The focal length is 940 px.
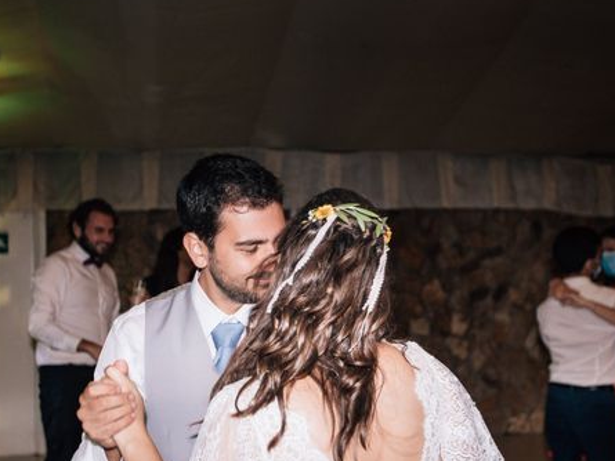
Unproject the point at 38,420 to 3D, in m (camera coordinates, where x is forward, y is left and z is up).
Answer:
(7.48, 2.18, -1.53)

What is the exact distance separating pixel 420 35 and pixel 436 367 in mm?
4223

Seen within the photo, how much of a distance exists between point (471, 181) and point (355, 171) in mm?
1041

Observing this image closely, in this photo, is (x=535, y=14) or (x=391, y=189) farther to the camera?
(x=391, y=189)

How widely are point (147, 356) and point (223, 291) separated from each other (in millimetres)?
198

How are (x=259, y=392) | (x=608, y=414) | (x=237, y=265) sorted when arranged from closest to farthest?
(x=259, y=392) → (x=237, y=265) → (x=608, y=414)

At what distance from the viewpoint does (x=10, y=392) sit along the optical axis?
743cm

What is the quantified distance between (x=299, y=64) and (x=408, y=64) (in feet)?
2.30

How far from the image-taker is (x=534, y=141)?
762 cm

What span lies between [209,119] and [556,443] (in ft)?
12.5

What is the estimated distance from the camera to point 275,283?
1.49m

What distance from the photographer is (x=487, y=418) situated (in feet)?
26.7

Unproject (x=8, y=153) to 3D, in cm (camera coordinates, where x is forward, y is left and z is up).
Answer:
(746, 238, 61)

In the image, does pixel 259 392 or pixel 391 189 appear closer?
pixel 259 392

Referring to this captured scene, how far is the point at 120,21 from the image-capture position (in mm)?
5003

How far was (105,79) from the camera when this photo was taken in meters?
5.82

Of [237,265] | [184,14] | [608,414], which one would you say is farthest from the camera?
[184,14]

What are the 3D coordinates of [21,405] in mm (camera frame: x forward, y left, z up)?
(7455, 2303, -1406)

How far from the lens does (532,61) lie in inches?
239

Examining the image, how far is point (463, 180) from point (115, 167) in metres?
2.93

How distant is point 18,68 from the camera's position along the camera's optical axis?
5515 millimetres

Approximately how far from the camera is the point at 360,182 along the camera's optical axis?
25.6 feet

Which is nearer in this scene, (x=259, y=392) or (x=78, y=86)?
(x=259, y=392)
